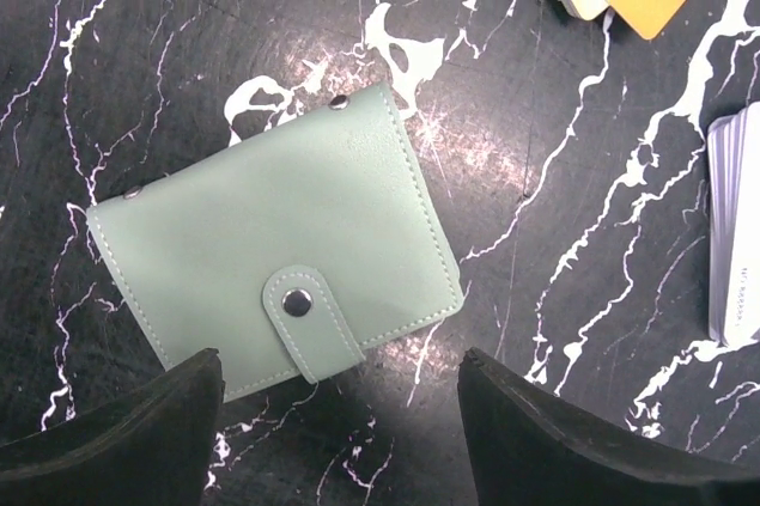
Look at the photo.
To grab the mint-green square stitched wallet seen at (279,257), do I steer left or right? left
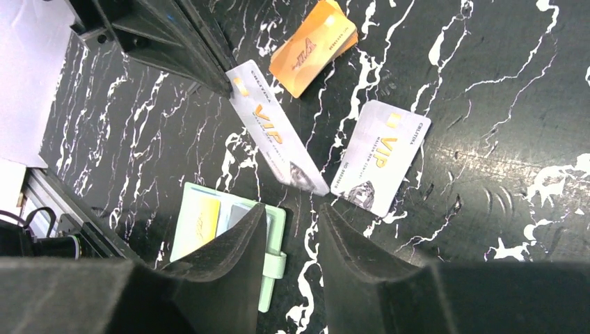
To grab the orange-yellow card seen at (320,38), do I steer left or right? right
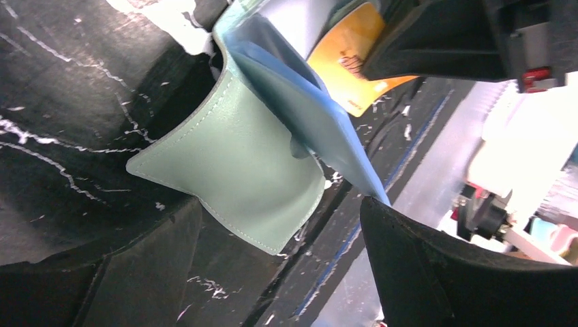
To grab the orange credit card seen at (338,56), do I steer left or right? right
